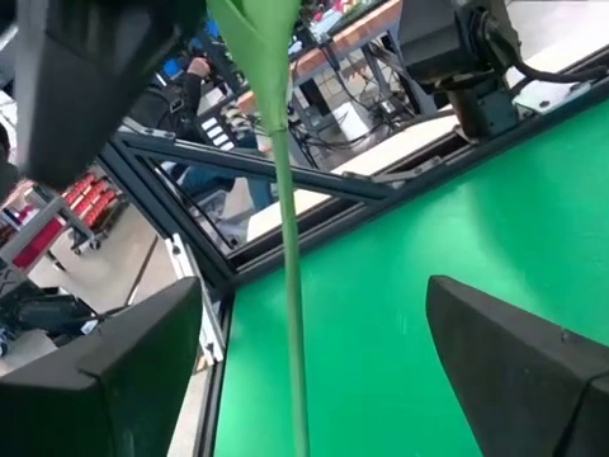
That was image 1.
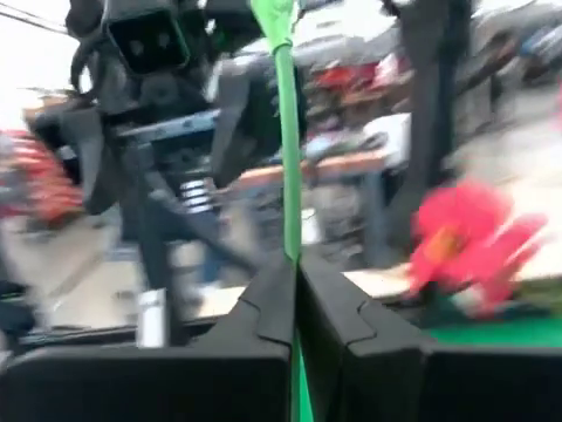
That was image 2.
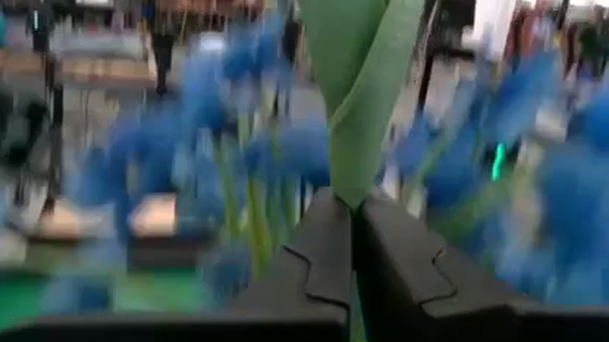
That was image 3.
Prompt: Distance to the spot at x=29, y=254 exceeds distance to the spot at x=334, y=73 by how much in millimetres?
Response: 444

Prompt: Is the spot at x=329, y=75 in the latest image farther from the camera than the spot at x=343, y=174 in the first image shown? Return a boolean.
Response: false

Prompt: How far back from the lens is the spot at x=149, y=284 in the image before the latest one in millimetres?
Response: 499

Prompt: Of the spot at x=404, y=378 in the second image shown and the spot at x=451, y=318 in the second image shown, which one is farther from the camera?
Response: spot at x=451, y=318 in the second image shown

